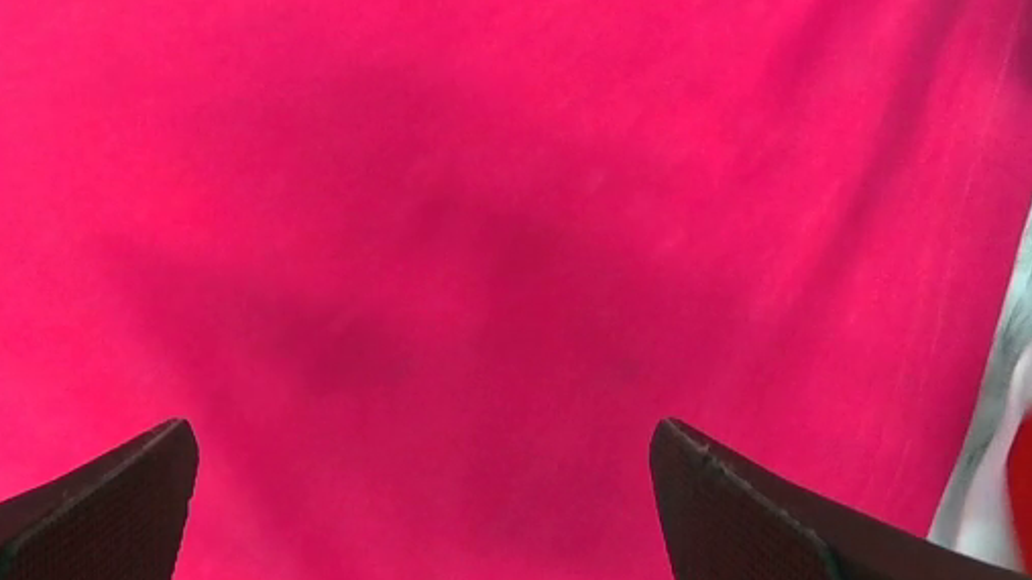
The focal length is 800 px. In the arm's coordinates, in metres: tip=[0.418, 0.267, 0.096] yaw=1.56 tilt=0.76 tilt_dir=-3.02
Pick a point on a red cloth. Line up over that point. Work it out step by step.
Red cloth: pixel (424, 163)
Spot straight below the gripper: (457, 372)
Error right in the picture ≈ -0.010 m
Error up in the picture ≈ 0.056 m
Picture right, in the arm's axes = (cos(yaw), sin(yaw)) = (cos(1.56), sin(1.56)) = (0.011, 1.000)
Picture up, in the arm's axes = (-sin(yaw), cos(yaw)) = (-1.000, 0.011)
Move = error right * picture right + error up * picture up = -0.010 * (0.011, 1.000) + 0.056 * (-1.000, 0.011) = (-0.056, -0.009) m
Target = tip + move = (0.418, 0.267) + (-0.056, -0.009) = (0.362, 0.258) m
Distance to move = sqrt((-0.056)^2 + (-0.009)^2) = 0.057 m
Already lined up (within 0.02 m)? 0.057 >= 0.02, so no
